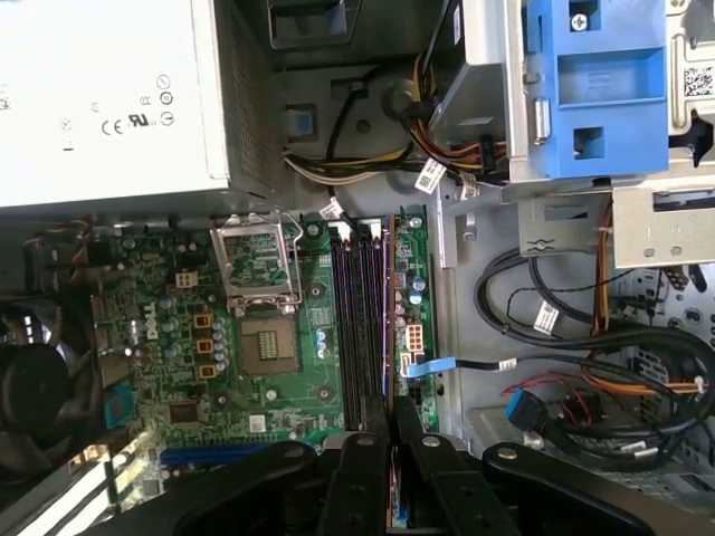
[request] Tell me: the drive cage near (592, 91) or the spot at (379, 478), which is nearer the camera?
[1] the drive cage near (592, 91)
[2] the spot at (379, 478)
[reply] 2
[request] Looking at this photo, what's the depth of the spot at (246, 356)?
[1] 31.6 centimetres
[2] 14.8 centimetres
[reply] 1
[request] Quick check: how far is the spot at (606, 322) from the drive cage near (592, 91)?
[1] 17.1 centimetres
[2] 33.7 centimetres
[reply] 1
